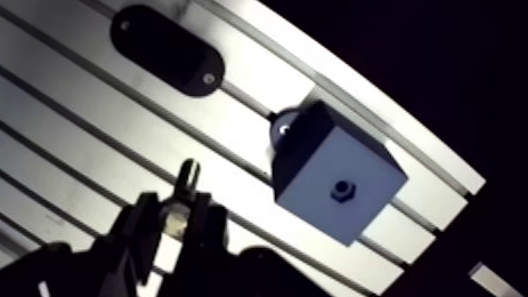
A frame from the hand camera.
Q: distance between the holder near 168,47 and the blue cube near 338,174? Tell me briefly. Around 165 mm, point to point.
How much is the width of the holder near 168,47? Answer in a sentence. That'd be about 44 mm.
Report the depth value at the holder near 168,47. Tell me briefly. 336 mm from the camera.
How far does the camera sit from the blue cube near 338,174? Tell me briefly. Around 315 mm.
